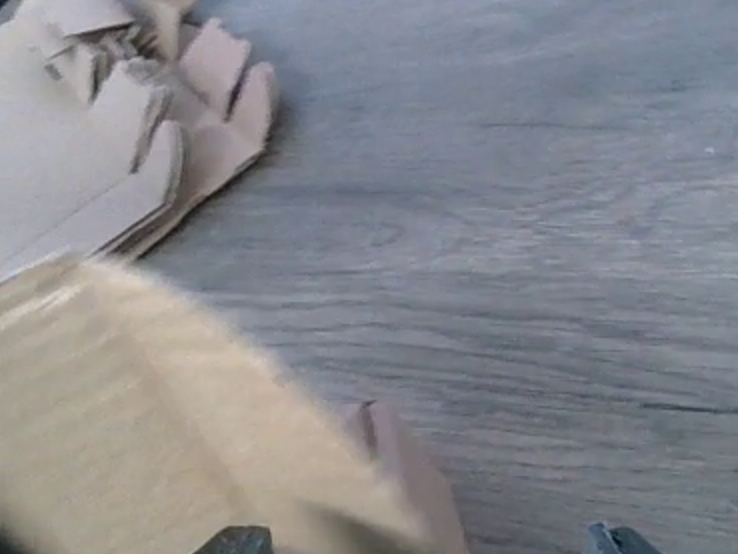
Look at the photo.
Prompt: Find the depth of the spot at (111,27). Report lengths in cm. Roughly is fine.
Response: 55 cm

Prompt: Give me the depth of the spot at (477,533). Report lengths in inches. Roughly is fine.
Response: 10 in

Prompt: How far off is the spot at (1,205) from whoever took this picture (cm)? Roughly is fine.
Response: 49 cm

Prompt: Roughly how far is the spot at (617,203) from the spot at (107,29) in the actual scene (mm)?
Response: 397 mm

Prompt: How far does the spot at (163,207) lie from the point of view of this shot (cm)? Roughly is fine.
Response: 43 cm

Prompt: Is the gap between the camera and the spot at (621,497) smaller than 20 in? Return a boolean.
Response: true

